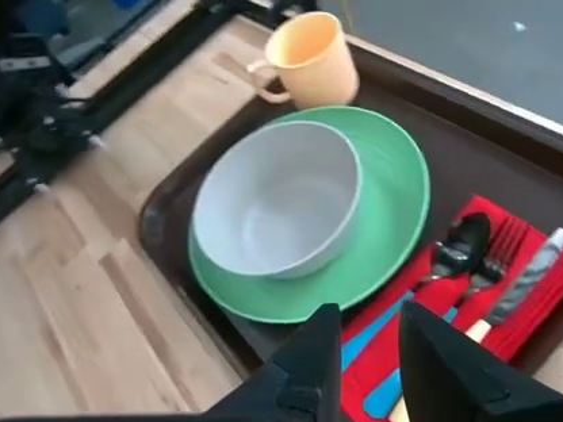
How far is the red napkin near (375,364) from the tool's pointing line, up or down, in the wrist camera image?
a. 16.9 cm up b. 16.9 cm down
b. 16.9 cm down
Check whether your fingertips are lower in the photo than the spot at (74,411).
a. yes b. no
b. no
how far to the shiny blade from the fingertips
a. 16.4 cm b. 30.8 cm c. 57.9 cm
b. 30.8 cm
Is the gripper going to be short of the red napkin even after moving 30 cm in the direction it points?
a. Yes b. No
b. No
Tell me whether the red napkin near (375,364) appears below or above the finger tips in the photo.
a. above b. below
b. below
